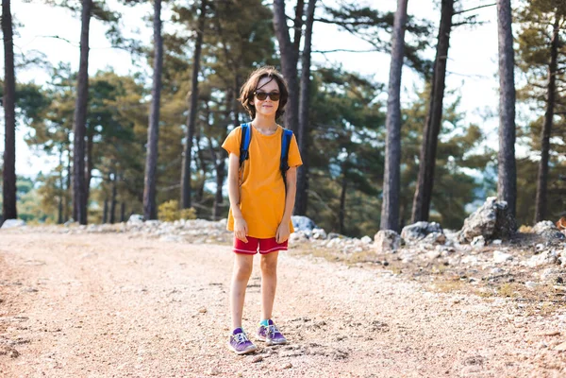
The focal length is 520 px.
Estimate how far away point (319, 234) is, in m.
10.504
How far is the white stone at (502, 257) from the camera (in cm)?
646.5
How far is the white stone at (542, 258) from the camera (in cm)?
597.3
